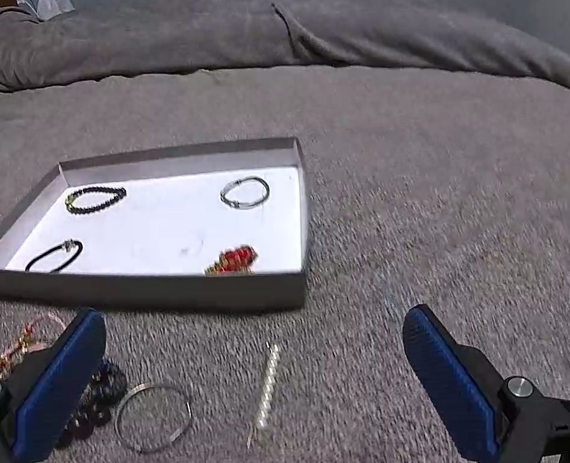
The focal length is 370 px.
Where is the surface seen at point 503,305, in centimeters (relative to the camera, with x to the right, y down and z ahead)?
(15.6, 5.4, 22.7)

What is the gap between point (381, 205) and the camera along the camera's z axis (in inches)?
12.87

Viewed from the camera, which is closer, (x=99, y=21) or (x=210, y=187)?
(x=210, y=187)

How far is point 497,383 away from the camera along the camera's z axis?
2.75 inches

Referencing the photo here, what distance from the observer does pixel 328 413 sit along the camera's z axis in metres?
0.180

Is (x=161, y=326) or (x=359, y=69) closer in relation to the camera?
(x=161, y=326)

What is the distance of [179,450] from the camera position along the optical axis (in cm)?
16.5

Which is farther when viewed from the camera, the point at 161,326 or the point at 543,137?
the point at 543,137

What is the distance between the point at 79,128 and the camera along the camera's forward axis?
54.6 cm

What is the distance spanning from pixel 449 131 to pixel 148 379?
0.446 m

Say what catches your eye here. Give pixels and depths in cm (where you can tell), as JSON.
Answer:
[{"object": "gold hair clip", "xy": [268, 393], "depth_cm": 19.3}, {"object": "thin silver ring", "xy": [153, 417]}, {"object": "black hair tie", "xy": [54, 257]}, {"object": "shallow grey tray", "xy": [135, 288], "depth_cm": 23.4}]

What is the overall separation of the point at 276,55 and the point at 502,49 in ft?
1.633

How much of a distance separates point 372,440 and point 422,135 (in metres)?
0.381

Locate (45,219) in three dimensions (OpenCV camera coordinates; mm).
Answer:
(-264, -10, 350)

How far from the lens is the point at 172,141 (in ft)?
1.541

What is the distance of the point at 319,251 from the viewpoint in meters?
0.285

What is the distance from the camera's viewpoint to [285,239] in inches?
11.79

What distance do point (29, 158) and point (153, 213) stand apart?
31.9 cm
